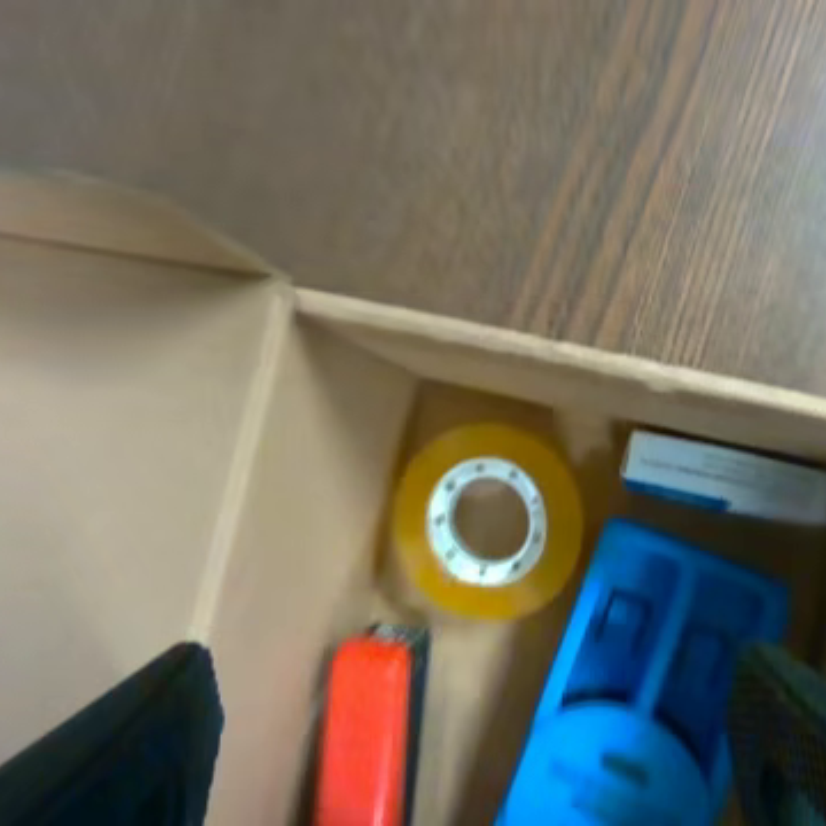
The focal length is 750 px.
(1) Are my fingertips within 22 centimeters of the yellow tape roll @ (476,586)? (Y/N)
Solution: Y.
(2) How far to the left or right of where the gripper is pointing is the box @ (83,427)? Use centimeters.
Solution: 8.5 centimeters left.
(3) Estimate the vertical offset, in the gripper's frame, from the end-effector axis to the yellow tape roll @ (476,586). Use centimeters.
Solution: 6.7 centimeters down.
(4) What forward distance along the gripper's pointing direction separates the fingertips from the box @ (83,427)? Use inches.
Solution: 2.8 inches.
